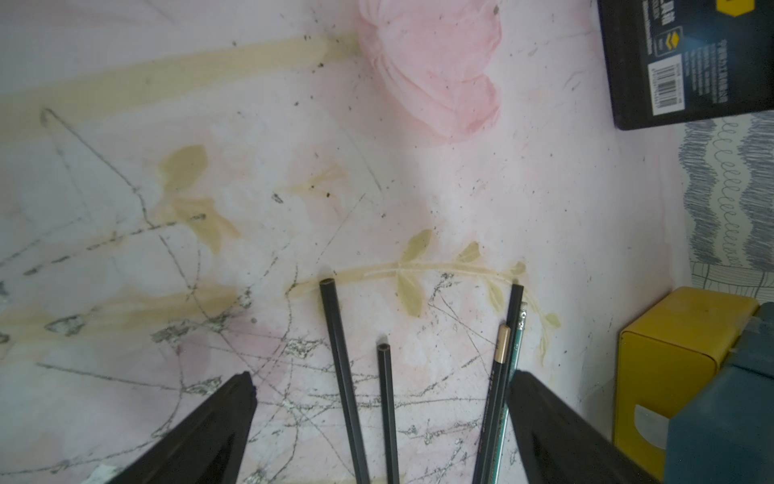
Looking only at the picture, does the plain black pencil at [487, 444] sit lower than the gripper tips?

Yes.

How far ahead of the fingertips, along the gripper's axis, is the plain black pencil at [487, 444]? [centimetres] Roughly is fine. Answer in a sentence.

The remaining forward travel before the fingers are even with the plain black pencil at [487, 444] is 5 centimetres.

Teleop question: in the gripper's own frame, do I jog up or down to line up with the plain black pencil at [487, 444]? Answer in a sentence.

In the gripper frame, pointing straight at the plain black pencil at [487, 444] requires the gripper to move down.

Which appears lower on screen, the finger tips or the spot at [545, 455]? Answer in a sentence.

The spot at [545, 455] is lower in the picture.

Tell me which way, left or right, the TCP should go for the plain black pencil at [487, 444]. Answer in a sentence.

In the photo, the plain black pencil at [487, 444] is found to the right of the gripper.

